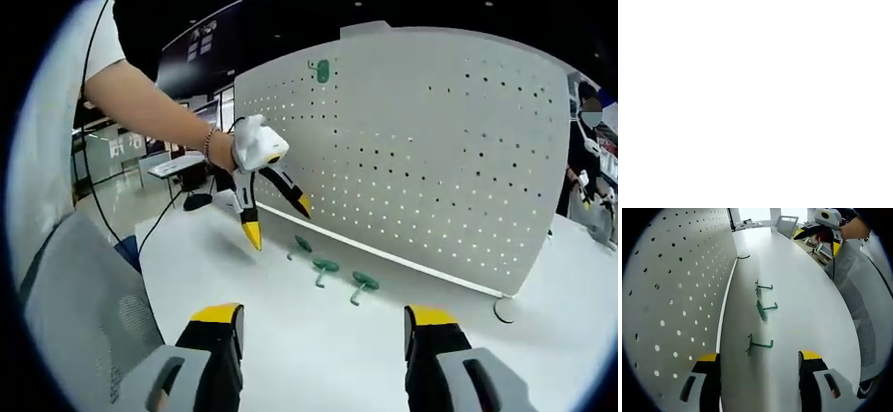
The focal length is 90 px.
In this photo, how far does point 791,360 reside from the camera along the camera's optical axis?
0.14 metres

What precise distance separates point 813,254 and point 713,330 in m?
2.49

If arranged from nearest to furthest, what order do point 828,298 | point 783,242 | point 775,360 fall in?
1. point 775,360
2. point 828,298
3. point 783,242

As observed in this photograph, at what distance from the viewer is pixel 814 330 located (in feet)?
0.52

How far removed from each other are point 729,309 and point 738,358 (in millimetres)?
113

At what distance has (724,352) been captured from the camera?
15.4 cm

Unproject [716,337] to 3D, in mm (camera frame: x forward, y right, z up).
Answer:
(159, -84, -50)

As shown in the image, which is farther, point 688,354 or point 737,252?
point 737,252

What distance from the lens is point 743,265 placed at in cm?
30.3

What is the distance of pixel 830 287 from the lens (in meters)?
0.21

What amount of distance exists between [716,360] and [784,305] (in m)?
0.17

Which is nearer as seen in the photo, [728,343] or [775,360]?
[775,360]

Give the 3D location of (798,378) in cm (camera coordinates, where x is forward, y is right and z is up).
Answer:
(11.5, 7.2, -11.9)

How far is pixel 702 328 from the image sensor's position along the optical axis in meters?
0.12

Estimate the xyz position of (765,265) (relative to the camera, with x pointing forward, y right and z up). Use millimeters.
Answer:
(290, 24, 167)

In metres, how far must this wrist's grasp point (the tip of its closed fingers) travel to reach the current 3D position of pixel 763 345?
0.04

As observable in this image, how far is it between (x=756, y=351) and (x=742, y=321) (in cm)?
6.9

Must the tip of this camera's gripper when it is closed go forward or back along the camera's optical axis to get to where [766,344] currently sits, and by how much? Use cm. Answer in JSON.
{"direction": "forward", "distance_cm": 3.3}

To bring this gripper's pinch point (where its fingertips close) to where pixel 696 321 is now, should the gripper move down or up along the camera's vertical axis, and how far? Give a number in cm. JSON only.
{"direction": "up", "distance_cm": 3.7}

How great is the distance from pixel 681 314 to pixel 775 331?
6.25 inches

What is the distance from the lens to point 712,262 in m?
0.15

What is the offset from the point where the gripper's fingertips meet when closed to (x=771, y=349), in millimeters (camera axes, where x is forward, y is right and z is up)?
(27, 24, -17)

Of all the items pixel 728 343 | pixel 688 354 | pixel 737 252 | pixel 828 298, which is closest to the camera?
pixel 688 354

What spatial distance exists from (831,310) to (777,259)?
267mm

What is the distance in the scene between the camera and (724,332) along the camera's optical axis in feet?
0.58

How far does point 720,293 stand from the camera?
194mm

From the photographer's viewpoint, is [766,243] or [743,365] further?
[766,243]
